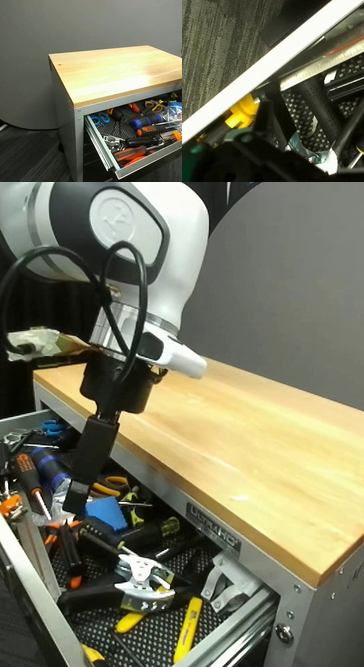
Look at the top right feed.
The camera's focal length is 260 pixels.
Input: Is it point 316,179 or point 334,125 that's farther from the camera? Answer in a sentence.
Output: The farther one is point 334,125.
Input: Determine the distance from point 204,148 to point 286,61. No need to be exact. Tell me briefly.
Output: Straight line: 0.13 meters.
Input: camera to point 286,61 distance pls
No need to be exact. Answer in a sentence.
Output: It's 0.23 meters away.
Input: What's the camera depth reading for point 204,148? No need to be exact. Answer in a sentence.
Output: Its depth is about 0.11 meters.
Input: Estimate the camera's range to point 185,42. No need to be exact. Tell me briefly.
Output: 1.31 meters.
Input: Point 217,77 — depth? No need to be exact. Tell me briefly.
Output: About 1.26 meters from the camera.
